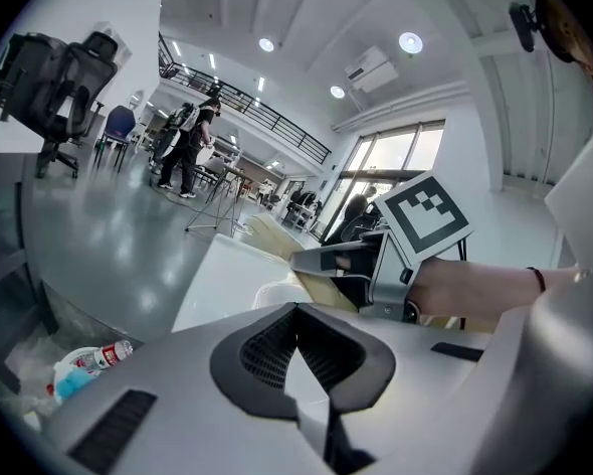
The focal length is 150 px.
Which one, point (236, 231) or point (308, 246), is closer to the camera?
point (236, 231)

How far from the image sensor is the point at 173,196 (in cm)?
165.8

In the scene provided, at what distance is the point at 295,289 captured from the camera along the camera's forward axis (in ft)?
1.002

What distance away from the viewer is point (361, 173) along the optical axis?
4.221 metres

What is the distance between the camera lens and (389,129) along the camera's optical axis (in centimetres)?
373.1

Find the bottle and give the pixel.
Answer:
(97, 358)

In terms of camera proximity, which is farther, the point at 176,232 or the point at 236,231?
the point at 236,231

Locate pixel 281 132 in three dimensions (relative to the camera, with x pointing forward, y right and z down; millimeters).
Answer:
(4942, -543, -3928)

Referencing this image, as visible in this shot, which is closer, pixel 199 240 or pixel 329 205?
pixel 199 240

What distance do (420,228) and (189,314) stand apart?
22.2 cm

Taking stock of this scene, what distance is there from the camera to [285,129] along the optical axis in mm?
4984

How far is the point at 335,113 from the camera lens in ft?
16.356

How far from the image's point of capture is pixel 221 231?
1535mm

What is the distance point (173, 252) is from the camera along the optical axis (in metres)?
0.844

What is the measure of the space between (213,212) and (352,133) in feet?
19.273

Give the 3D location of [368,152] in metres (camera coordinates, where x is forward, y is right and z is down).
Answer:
(4.295, 2.371, -2.766)

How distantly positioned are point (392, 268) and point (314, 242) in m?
4.203

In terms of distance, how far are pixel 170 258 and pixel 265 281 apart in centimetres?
89.5
